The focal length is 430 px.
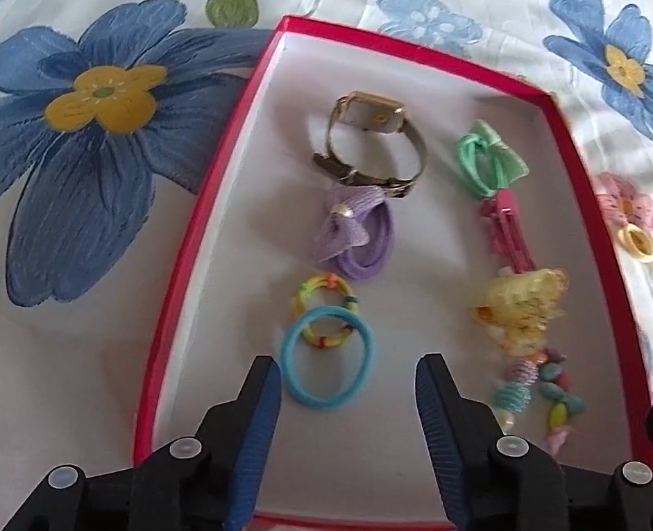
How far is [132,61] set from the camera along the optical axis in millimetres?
256

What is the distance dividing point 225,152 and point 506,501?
0.559ft

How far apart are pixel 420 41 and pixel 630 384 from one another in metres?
0.343

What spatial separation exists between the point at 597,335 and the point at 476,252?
0.271ft

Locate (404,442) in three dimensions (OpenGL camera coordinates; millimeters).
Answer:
(30, -70, -156)

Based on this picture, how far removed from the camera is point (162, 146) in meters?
0.215

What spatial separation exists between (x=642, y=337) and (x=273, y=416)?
23.7 centimetres

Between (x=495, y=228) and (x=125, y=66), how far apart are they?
0.263 m

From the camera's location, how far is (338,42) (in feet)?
0.895

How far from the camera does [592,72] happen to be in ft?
1.365

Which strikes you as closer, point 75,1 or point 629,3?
point 75,1

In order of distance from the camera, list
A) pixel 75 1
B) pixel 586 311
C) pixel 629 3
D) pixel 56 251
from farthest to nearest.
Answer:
pixel 629 3, pixel 75 1, pixel 586 311, pixel 56 251

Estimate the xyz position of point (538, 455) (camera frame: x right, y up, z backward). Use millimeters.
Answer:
(41, -38, -71)

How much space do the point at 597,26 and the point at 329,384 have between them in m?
0.594

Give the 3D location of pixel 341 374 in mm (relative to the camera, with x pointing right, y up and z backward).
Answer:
(6, -43, -166)

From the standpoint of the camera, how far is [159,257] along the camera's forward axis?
0.182 m

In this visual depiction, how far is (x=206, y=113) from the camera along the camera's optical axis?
0.739ft

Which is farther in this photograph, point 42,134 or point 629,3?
point 629,3

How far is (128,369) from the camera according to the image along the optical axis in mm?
156

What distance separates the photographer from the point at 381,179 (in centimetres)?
21.3

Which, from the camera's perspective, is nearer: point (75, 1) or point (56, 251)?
point (56, 251)

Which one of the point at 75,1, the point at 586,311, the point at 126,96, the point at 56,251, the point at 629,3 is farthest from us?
the point at 629,3

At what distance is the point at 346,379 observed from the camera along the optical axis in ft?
0.541
